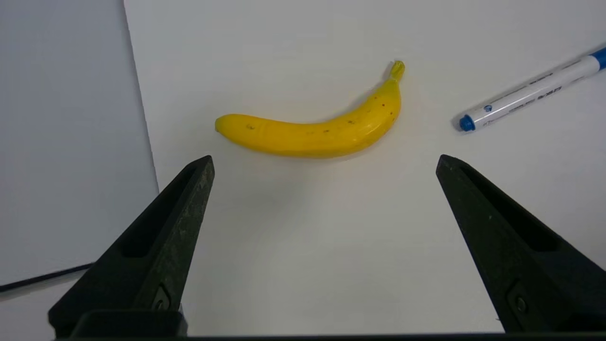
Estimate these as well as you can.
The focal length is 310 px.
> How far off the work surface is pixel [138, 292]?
251 millimeters.
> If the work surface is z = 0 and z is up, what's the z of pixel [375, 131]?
31 millimeters.
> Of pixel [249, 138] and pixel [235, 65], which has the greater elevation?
Pixel [249, 138].
